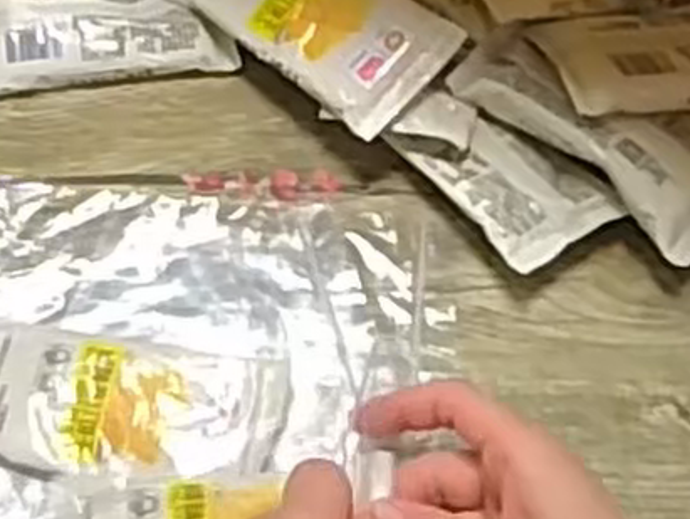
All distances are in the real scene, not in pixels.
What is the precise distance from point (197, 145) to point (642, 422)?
0.768 ft

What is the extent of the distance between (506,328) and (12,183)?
232mm

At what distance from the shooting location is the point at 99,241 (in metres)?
0.55

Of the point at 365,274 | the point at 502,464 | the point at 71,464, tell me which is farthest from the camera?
the point at 365,274

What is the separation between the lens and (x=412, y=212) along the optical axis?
0.56 metres

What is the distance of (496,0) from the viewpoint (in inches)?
21.37

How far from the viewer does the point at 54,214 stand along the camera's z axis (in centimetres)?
55.1

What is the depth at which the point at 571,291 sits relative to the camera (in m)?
0.55

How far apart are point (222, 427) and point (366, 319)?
0.261ft

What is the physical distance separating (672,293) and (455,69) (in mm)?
138

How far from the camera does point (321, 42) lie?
1.804 feet

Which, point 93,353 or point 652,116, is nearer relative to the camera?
point 93,353

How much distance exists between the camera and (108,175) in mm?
566

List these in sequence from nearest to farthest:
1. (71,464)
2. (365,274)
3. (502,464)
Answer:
(502,464), (71,464), (365,274)

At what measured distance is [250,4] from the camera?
1.883 feet

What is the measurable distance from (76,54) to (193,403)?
0.627 feet

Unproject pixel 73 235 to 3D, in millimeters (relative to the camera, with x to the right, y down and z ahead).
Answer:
(-123, -11, 547)

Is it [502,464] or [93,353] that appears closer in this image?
[502,464]

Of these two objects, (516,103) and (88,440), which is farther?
(516,103)

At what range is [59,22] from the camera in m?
0.58

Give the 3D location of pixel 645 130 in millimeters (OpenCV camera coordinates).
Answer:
(131, -57, 545)

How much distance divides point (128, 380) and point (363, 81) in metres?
0.17

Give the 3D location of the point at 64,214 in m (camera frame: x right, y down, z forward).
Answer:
(-0.128, -0.021, 0.552)
